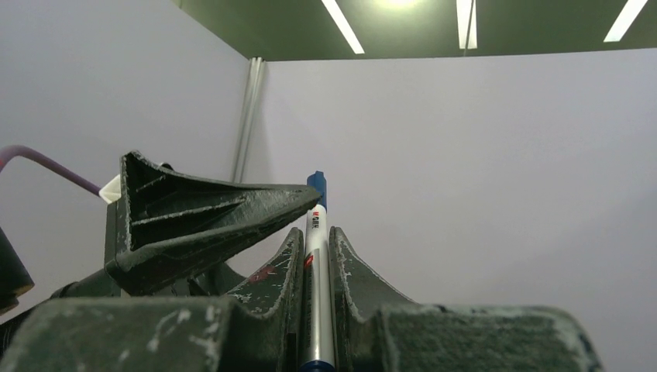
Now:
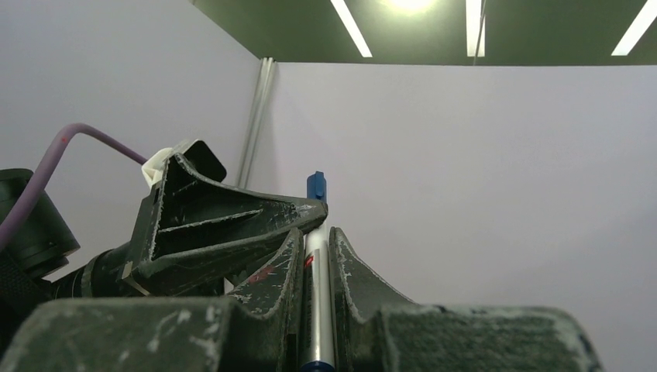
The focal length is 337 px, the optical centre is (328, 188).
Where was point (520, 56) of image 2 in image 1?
[511, 46]
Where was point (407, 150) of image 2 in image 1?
[402, 146]
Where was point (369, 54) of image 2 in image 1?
[361, 50]
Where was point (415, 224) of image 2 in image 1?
[412, 220]
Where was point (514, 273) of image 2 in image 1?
[514, 265]
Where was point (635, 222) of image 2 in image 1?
[634, 209]
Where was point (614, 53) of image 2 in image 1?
[607, 39]
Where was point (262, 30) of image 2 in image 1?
[252, 30]
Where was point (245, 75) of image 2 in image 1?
[235, 76]
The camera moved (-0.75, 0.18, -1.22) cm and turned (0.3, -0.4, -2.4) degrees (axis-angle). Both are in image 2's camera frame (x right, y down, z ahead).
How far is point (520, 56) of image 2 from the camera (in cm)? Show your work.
Match in image 1: (511, 46)
Lens distortion: small
Corrected for the turn = (511, 46) rotated by (-0.3, 0.4, 2.4) degrees = (519, 55)
Shift in x = 519 − 520 = -1 px, too small to triangulate
Depth ≈ 235.8 cm
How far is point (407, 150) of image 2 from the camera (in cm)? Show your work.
Match in image 1: (402, 146)
Lens distortion: small
Corrected for the turn = (402, 146) rotated by (-0.3, 0.4, 2.4) degrees = (406, 151)
Shift in x = 406 − 407 = -1 px, too small to triangulate
Depth ≈ 82.4 cm
